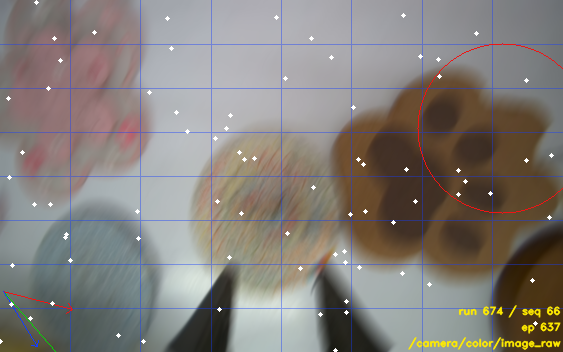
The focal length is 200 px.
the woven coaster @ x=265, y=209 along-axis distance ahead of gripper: 4 cm
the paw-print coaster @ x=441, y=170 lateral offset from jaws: right by 10 cm
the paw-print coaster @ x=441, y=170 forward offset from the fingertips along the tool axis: 4 cm
